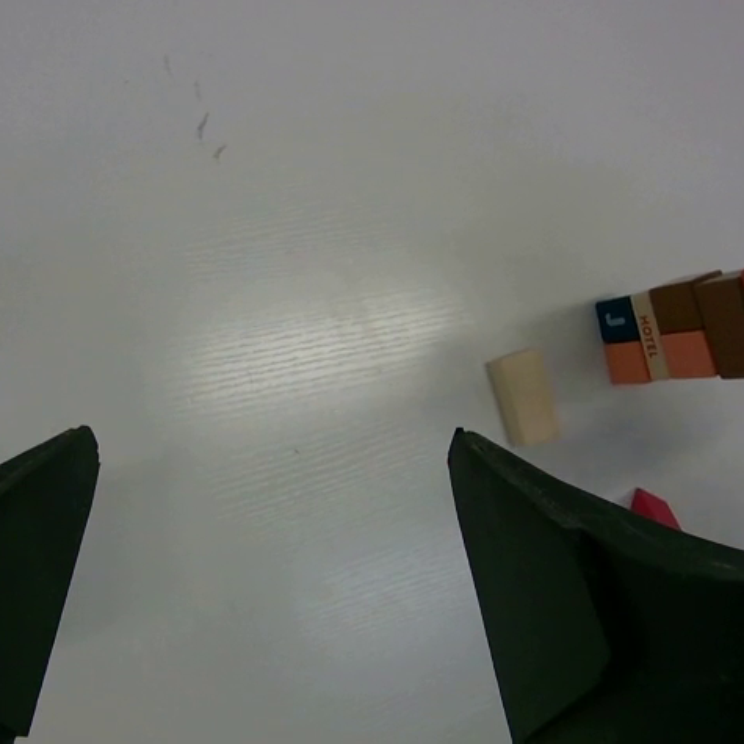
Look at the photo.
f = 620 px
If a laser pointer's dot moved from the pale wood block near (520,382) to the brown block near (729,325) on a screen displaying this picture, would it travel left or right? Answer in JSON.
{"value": "right"}

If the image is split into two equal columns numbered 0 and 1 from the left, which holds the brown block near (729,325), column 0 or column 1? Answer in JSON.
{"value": "column 1"}

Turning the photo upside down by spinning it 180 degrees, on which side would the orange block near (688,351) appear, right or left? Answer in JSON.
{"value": "left"}

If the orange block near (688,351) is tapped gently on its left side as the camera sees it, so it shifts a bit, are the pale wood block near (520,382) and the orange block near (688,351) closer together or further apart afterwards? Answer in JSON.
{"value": "further apart"}

